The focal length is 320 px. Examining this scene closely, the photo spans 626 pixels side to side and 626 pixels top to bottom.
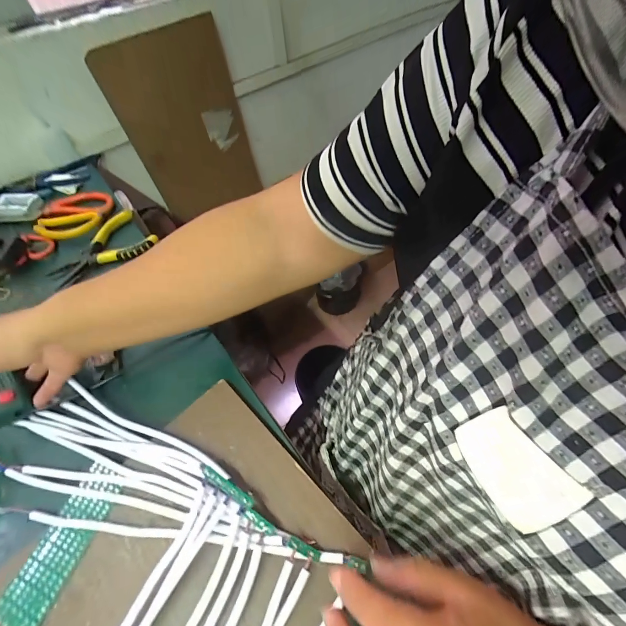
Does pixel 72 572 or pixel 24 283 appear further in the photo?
pixel 24 283

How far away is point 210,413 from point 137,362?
0.115 meters

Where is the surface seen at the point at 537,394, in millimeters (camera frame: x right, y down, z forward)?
(108, 39, 152)

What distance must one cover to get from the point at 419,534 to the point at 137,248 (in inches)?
18.46

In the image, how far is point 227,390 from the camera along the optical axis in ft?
1.039

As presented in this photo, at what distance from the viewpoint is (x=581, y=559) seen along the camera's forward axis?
0.147m

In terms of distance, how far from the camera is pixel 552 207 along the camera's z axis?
0.462 feet

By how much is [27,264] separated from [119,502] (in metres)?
0.373

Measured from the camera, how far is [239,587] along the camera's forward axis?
0.227 m

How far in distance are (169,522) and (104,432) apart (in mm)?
108

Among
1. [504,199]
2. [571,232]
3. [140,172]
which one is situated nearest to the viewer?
[571,232]

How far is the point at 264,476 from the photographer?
271 millimetres

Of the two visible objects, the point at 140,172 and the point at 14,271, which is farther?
the point at 140,172

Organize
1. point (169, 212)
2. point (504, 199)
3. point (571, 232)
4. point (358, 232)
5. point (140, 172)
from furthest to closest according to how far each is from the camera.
point (169, 212) > point (140, 172) > point (358, 232) > point (504, 199) > point (571, 232)

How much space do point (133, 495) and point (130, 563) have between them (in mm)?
47

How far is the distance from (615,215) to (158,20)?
637 mm

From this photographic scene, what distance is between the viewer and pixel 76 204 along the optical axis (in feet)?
1.644

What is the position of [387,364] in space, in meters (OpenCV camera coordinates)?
(0.058, 0.041, 0.248)

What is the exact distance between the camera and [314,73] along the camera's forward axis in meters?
0.652

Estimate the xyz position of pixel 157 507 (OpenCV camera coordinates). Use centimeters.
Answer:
(-12.8, 16.1, 26.0)

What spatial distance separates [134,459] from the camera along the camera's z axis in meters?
0.282

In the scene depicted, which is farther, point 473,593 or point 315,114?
point 315,114

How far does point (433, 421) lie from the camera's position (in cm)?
20.1
